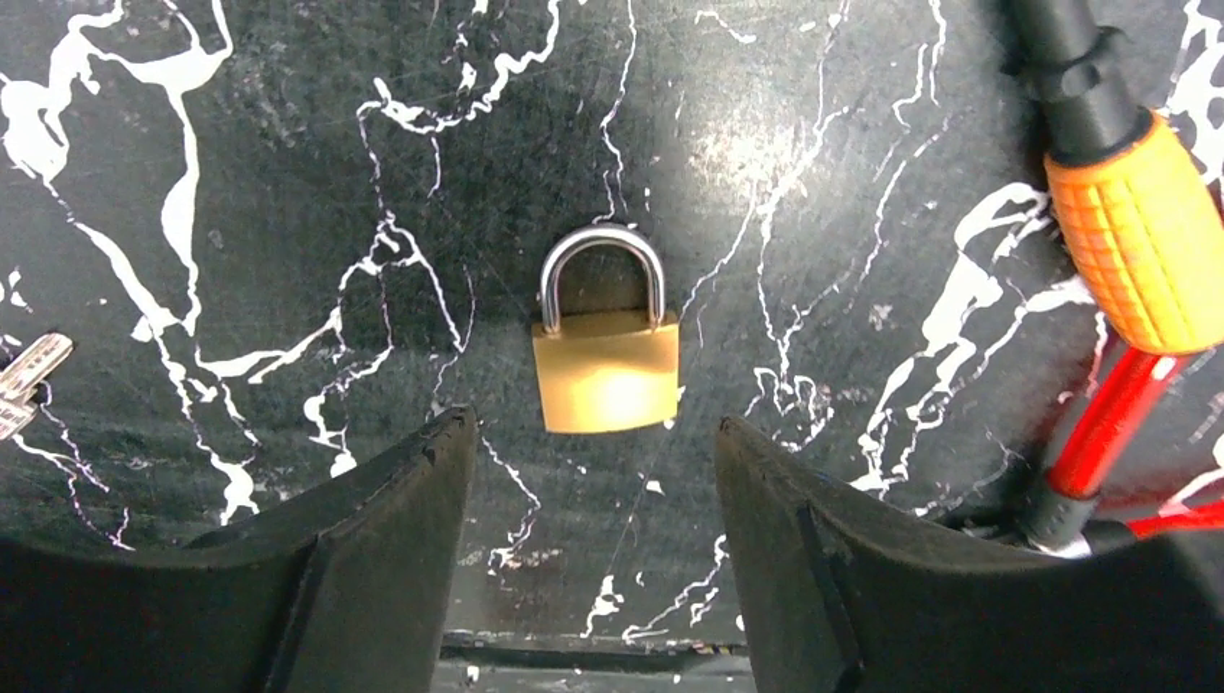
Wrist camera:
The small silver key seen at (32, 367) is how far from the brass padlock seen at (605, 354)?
about 14.6 centimeters
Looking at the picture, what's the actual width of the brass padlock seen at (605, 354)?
about 3.6 centimeters
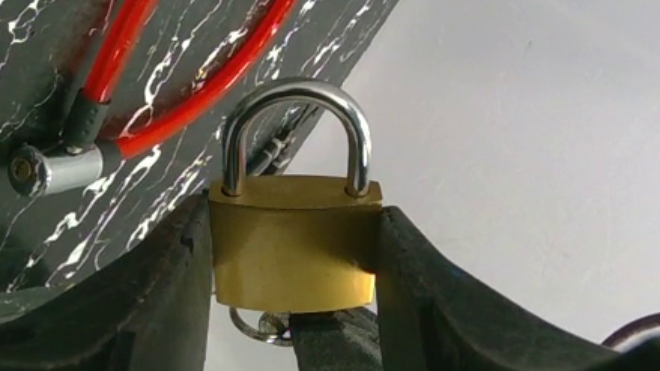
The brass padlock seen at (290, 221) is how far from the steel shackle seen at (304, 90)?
about 2.8 centimeters
